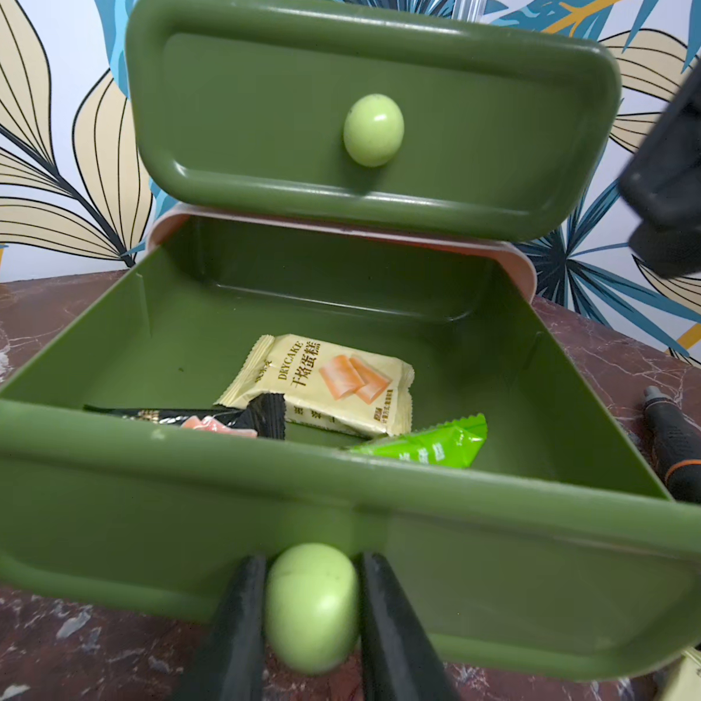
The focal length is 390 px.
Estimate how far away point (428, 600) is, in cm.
9.8
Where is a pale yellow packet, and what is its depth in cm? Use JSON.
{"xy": [344, 388], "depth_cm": 18.2}
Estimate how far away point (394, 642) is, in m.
0.066
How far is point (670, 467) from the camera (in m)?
0.272
